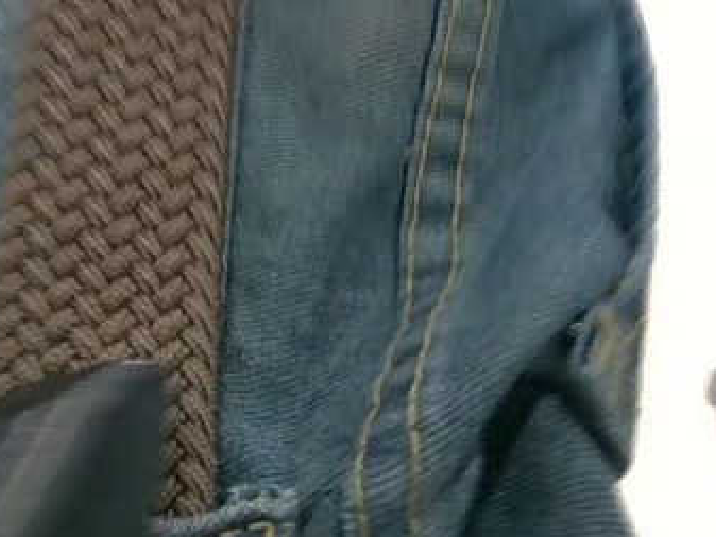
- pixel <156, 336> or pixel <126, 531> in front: pixel <126, 531>
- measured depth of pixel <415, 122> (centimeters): 14.8
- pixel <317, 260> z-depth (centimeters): 12.6
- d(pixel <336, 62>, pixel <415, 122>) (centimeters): 1.6
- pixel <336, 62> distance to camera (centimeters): 14.5
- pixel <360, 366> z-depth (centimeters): 11.8
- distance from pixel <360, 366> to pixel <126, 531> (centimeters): 4.5
